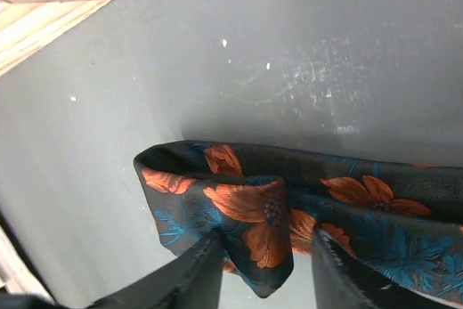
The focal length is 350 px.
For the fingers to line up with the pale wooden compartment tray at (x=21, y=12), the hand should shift 9.8 cm to the left.
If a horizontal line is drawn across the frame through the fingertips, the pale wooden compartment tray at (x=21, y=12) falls above it.
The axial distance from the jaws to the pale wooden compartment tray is 6.0 cm.
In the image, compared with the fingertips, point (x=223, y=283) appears lower.
